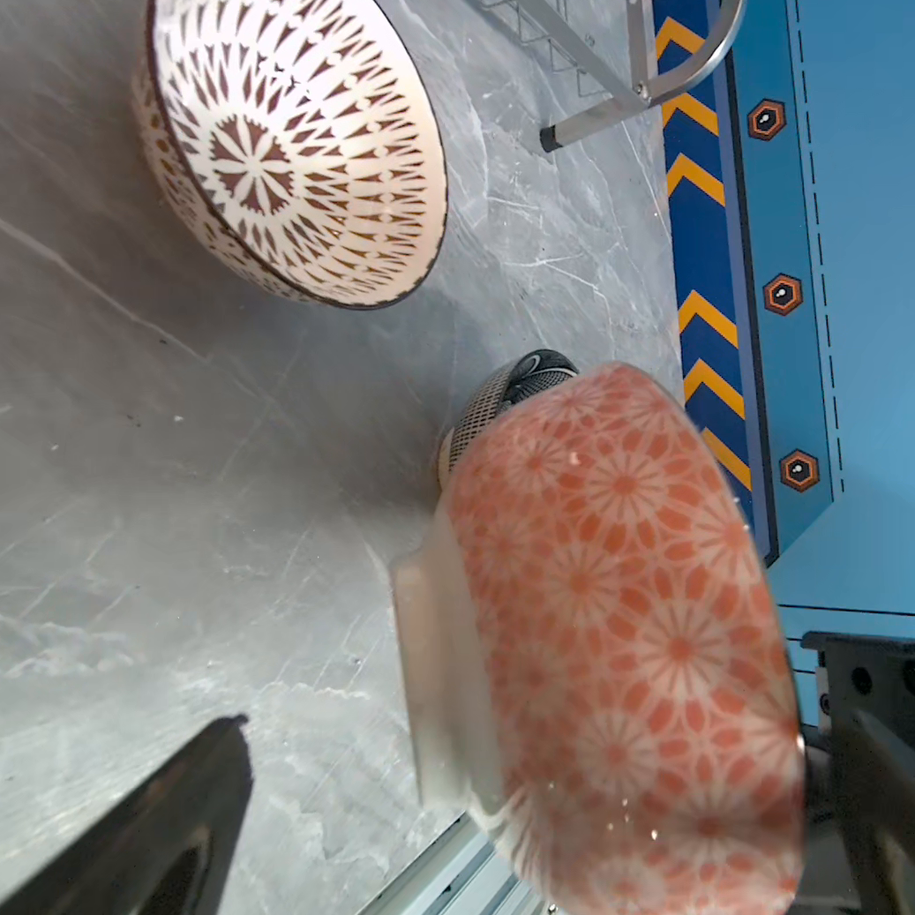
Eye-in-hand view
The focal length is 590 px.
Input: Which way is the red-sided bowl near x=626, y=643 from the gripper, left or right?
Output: right
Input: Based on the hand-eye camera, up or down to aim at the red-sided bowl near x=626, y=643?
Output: up
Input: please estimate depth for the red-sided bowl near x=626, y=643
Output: 4 inches
